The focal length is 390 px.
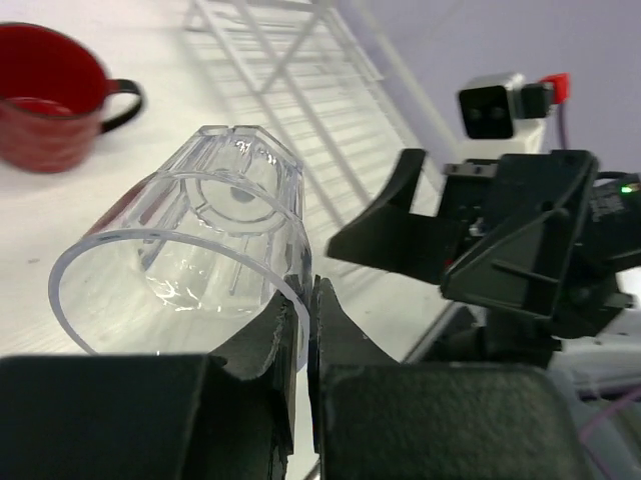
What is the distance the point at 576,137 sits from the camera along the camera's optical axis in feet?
1.99

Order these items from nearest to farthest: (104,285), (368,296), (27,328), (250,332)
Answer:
(250,332), (104,285), (27,328), (368,296)

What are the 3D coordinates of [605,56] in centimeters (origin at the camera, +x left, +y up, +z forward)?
(-39.6, 26.6, 54.9)

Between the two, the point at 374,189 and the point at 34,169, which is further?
the point at 374,189

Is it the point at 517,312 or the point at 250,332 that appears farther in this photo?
the point at 517,312

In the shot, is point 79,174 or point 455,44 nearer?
point 79,174

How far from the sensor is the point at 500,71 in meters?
0.64

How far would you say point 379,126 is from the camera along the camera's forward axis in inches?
27.75

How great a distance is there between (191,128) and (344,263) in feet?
0.82

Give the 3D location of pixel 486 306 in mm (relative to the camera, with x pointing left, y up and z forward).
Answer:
(-87, -34, 212)

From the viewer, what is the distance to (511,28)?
606 mm

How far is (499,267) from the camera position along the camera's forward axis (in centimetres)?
21.1

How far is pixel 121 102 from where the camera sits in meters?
0.41

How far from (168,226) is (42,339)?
0.26m

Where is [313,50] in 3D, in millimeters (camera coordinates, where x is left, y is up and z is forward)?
(23, 338, 680)

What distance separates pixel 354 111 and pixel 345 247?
465mm

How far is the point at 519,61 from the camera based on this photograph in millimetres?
617

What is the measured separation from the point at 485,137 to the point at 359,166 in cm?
33.1

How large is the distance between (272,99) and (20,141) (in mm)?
334

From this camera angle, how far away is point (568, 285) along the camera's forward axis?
32.6cm

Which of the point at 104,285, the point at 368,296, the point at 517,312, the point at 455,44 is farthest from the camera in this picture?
the point at 455,44

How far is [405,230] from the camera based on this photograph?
30.9 centimetres

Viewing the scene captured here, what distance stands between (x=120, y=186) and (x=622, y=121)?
67.1 cm
